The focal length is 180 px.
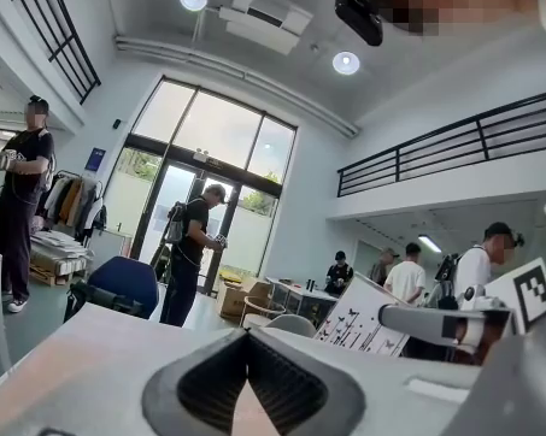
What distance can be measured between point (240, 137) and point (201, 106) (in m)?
1.175

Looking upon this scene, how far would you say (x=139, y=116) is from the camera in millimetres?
3048

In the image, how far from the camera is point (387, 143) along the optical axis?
3.527 meters

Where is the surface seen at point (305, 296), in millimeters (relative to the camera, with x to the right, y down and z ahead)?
(443, 1015, 2225)

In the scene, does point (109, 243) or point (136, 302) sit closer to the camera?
point (136, 302)

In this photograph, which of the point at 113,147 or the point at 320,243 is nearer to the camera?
the point at 113,147

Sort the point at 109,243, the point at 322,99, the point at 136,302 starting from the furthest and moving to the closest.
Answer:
the point at 322,99, the point at 109,243, the point at 136,302

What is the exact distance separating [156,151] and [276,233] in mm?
2998

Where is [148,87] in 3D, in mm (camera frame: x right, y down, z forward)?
(-2476, -2874, 2922)

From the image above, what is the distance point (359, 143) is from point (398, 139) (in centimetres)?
110.4

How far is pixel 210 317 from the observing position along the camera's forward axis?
2.328 metres

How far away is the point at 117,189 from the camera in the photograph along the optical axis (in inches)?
110.09

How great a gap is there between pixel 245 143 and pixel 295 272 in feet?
10.154

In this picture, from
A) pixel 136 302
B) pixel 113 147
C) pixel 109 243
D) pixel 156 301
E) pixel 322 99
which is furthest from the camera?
pixel 322 99

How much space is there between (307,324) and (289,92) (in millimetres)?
4456

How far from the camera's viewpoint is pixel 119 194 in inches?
110.52

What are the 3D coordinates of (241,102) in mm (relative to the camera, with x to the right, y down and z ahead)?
(-681, -2800, 4042)

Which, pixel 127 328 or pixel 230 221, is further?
pixel 230 221

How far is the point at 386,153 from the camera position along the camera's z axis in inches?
135.68

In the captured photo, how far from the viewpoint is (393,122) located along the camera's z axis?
3491 mm

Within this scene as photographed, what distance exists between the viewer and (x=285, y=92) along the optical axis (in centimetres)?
381.5

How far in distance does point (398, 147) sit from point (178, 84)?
16.051 feet

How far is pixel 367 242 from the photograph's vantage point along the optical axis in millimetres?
4785
